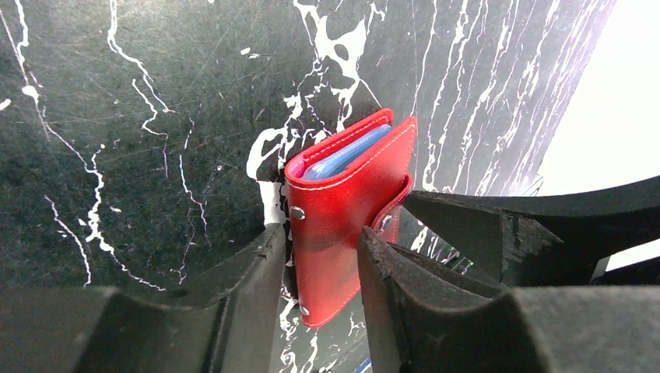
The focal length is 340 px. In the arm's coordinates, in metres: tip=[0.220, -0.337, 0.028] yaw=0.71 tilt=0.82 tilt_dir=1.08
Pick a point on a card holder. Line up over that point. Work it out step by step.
Card holder: at (342, 202)
Spot straight below the gripper: (318, 229)
Error right in the picture ≈ 0.008 m
Error up in the picture ≈ 0.014 m
Picture right, in the arm's axes = (cos(yaw), sin(yaw)) = (cos(0.71), sin(0.71)) = (0.758, 0.652)
Picture up, in the arm's axes = (-sin(yaw), cos(yaw)) = (-0.652, 0.758)
Move = error right * picture right + error up * picture up = 0.008 * (0.758, 0.652) + 0.014 * (-0.652, 0.758) = (-0.003, 0.016) m
Goal = tip + move = (0.220, -0.337) + (-0.003, 0.016) = (0.217, -0.321) m
Distance to move = sqrt((-0.003)^2 + 0.016^2) = 0.016 m
Already lined up (within 0.02 m)? 0.016 < 0.02, so yes
